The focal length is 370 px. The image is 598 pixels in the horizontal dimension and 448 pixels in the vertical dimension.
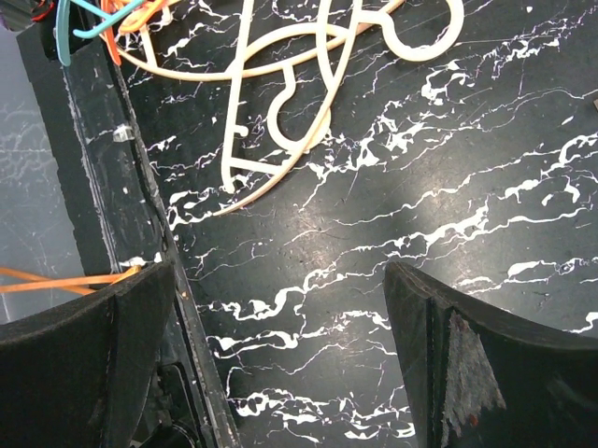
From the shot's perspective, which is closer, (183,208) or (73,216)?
(183,208)

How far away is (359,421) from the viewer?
38.3 cm

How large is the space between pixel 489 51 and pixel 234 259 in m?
0.32

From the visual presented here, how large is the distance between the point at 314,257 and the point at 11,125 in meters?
0.46

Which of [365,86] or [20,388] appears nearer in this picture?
[20,388]

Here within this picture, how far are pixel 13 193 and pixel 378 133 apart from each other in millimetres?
498

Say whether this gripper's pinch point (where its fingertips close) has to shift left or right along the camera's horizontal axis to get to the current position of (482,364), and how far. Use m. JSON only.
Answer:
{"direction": "right", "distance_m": 0.045}

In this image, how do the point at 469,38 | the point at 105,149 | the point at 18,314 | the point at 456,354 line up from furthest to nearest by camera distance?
the point at 18,314 → the point at 105,149 → the point at 469,38 → the point at 456,354

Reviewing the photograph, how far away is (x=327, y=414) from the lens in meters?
0.39

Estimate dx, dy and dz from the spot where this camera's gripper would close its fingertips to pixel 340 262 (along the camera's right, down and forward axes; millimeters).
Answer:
(50, 19, 229)

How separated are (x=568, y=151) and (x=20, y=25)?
65.4 cm

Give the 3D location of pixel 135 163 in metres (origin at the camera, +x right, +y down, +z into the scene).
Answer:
(-0.201, -0.078, 0.446)

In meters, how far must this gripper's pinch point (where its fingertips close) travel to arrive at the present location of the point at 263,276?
0.26

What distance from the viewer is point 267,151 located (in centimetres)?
39.3

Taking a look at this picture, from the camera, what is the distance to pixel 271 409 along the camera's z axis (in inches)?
16.19

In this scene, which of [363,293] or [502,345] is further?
[363,293]

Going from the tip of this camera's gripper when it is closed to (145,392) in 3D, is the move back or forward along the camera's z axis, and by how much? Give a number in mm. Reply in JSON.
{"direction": "back", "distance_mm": 29}

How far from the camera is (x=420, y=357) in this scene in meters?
0.11

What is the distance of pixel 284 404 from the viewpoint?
0.41 m

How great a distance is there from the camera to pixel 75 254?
0.48 metres

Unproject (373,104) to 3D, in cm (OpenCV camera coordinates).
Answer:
(7.2, -12.1, 35.9)

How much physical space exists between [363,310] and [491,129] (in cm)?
21.0

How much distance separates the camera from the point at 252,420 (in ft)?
1.37

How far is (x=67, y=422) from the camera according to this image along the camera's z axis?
0.258ft

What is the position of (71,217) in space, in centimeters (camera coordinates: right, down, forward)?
(-29.7, -1.4, 47.4)

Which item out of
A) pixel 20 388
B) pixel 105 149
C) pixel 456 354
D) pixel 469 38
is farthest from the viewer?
pixel 105 149

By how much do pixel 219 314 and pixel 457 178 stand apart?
0.29m
